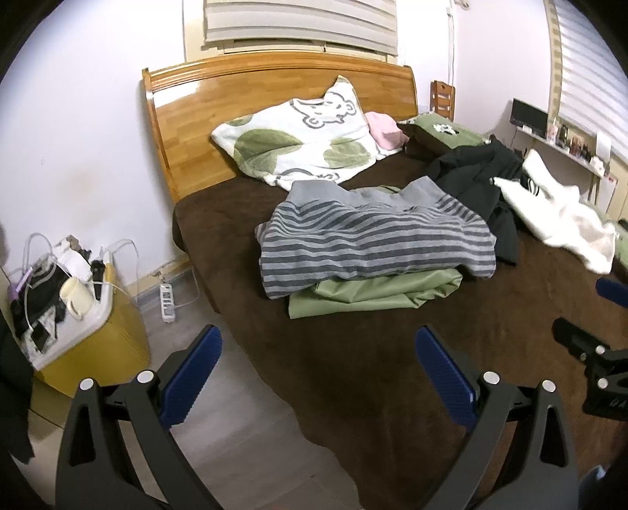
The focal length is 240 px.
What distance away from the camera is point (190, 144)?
634 millimetres

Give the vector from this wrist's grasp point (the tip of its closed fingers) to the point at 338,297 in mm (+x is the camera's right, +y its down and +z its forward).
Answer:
(33, 19, 201)

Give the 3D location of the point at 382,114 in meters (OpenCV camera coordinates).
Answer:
(0.351, -0.740, 1.038)

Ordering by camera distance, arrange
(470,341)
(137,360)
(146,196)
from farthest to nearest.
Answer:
(146,196)
(137,360)
(470,341)

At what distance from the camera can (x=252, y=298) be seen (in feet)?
1.242

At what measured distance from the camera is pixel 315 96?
32.72 inches

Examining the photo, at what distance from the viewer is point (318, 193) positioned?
448mm

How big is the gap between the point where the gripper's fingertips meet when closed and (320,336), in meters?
0.210

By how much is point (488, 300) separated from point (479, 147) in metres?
0.665

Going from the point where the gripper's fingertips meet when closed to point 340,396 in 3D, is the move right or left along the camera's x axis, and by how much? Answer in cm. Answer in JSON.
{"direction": "right", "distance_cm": 3.2}

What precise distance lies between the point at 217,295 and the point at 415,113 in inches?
62.41

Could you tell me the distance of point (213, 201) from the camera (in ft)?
2.117

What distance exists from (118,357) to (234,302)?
0.573 meters

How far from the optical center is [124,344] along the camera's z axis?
1.785 ft

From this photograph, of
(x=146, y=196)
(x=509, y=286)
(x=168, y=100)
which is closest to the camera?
(x=509, y=286)

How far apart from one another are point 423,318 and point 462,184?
452 mm

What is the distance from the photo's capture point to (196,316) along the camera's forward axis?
2.880 ft

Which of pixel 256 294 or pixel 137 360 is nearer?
pixel 256 294

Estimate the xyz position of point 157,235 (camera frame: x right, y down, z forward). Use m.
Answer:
(-0.640, -0.095, 0.831)

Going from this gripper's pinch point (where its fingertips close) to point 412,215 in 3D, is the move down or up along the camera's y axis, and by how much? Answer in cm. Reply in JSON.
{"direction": "up", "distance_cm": 10.2}

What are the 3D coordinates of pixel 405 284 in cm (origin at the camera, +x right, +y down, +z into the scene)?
(13.9, 3.9, 34.6)

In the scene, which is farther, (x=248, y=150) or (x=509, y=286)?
(x=248, y=150)

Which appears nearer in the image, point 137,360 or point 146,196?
point 137,360

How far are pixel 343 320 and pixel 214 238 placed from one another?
1.128ft

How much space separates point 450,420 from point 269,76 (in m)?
1.042

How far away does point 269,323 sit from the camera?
0.343 meters

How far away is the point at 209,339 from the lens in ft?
0.311
